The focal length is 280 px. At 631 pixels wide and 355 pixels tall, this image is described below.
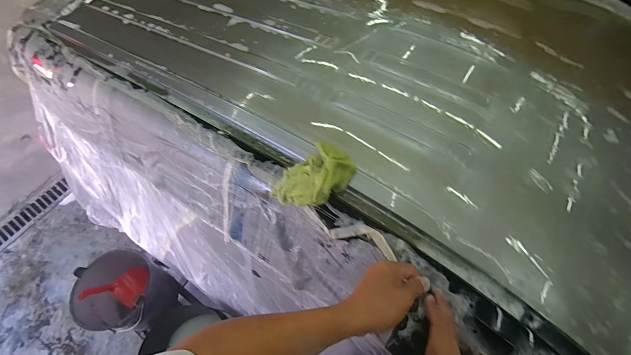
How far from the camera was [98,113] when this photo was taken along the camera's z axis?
819 mm

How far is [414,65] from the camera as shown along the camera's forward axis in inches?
28.49

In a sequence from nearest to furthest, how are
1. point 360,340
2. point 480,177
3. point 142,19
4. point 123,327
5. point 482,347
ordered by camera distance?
point 482,347 → point 480,177 → point 360,340 → point 142,19 → point 123,327

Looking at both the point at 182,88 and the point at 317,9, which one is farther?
the point at 317,9

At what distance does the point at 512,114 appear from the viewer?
638 mm

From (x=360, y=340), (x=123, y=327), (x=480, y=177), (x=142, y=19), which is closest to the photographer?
(x=480, y=177)

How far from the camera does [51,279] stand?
82.25 inches

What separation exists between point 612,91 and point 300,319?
0.95m

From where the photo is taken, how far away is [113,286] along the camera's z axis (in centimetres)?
122.2

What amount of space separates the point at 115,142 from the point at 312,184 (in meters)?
0.68

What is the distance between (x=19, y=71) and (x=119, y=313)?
3.306 feet

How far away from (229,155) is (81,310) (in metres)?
1.01

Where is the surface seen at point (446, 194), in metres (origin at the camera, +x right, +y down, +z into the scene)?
(0.261, 0.034, 0.565)

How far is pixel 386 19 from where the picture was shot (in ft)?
2.65

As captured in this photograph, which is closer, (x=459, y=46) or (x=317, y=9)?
(x=459, y=46)

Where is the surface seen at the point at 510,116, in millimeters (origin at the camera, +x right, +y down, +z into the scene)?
(440, -137, 638)

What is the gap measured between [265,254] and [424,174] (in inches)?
16.16

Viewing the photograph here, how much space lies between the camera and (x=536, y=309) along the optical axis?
49.1cm

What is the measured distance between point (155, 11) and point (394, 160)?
911 millimetres

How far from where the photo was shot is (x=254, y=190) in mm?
610

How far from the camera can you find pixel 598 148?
25.07 inches

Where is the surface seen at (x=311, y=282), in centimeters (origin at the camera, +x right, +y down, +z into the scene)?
(-0.8, 24.0, 64.5)

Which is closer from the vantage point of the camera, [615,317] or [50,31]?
[615,317]
